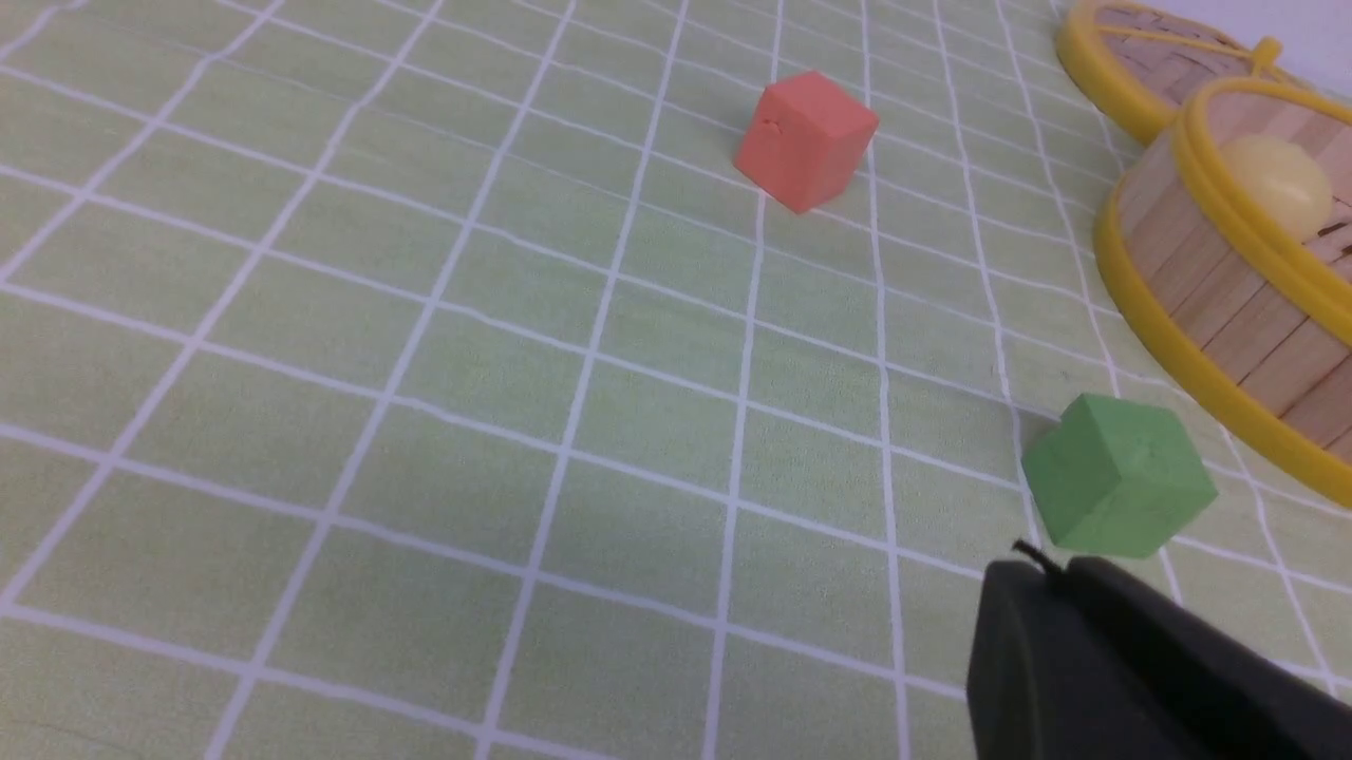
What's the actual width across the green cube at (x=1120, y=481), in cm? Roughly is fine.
Looks like 5 cm.
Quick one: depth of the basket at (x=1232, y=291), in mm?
355 mm or so.
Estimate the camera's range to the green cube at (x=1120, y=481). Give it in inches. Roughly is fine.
Roughly 11 in from the viewpoint.
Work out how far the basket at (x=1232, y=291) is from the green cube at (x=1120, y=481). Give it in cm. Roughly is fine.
approx 13 cm
